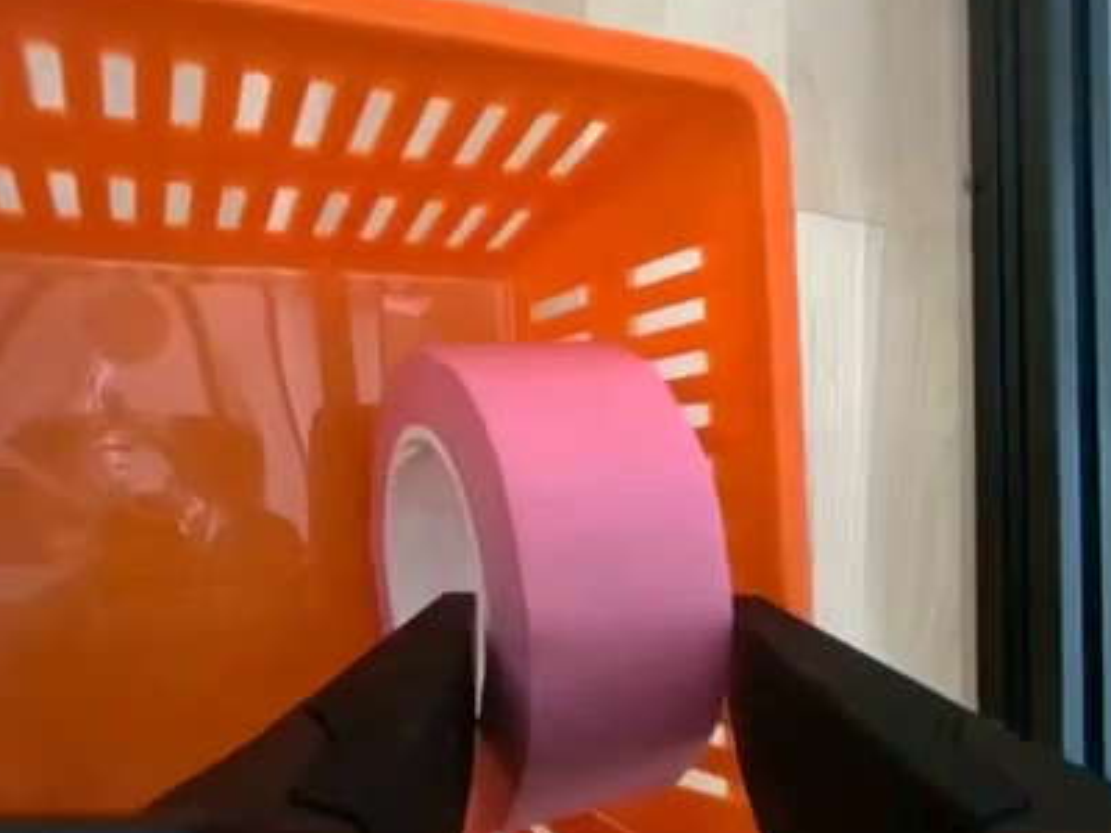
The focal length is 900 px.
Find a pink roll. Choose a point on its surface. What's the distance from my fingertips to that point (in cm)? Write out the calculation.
Where the fingertips would meet: pixel (615, 638), depth ≈ 10.9 cm
Pink roll: pixel (545, 509), depth ≈ 8.9 cm
Forward = object depth - fingertip depth = 8.9 - 10.9 = -2.0 cm
Right of the fingertips ≈ -0.9 cm
Down from the fingertips ≈ -1.6 cm
Distance = sqrt(forward^2 + right^2 + down^2) = sqrt((-2.0)^2 + (-0.9)^2 + (-1.6)^2) = 2.7 cm
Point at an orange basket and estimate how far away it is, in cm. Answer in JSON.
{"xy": [70, 223], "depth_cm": 11.9}
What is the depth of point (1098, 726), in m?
0.197
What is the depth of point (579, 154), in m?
0.117
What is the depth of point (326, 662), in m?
0.139
